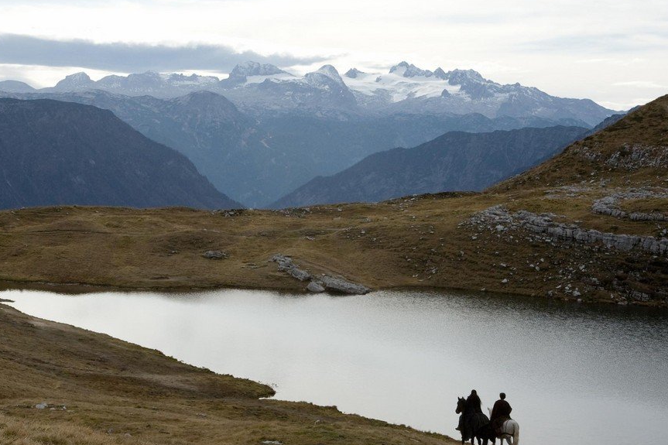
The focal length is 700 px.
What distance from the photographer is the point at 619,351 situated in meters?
72.4

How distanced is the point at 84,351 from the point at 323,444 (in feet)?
95.5

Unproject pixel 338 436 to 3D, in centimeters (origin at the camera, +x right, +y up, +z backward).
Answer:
(21, -1049, -3402)

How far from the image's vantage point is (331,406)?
168ft

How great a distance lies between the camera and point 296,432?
34.8 m

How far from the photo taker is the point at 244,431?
34556 millimetres

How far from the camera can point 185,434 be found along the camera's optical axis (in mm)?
32578

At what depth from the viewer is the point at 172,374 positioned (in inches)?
2151

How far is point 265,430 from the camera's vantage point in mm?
34653

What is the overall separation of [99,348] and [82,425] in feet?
94.8

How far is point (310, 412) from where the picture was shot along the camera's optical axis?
1815 inches

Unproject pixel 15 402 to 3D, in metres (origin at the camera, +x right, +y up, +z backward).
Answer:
(-15.72, -8.86, -33.86)

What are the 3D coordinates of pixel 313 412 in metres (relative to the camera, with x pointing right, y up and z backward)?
(-1.37, -12.73, -46.45)

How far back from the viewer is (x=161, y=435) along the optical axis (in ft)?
102
